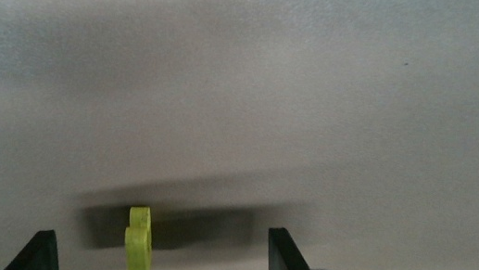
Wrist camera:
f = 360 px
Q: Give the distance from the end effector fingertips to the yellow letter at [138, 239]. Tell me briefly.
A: The yellow letter at [138, 239] sits 27mm from the gripper's fingertips.
